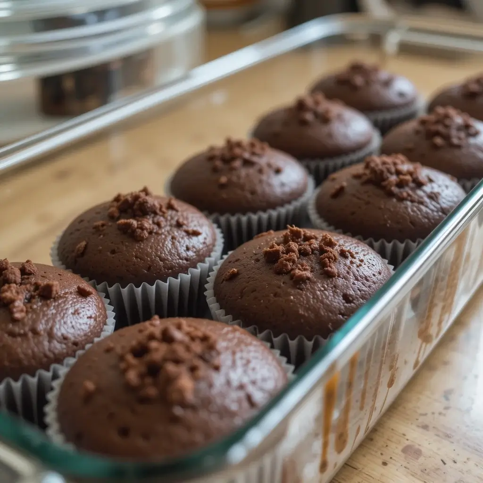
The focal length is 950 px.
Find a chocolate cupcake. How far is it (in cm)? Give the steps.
Pixel: (163, 388)
Edge pixels: (45, 419), (283, 359)
Size in the image = sqrt((283 - 45)^2 + (419 - 359)^2) = 245 px
True size: about 6.5 cm
Distance = focal length * true size / size in the image = 950 * 6.5 / 245 = 25.2 cm
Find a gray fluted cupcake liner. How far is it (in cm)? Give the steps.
Pixel: (57, 385)
Edge pixels: (45, 414), (287, 362)
Size in the image = sqrt((287 - 45)^2 + (414 - 362)^2) = 248 px
True size: about 7.0 cm
Distance = focal length * true size / size in the image = 950 * 7.0 / 248 = 26.8 cm
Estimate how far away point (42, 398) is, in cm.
29.1
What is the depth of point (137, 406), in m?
0.248
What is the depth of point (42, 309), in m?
0.292
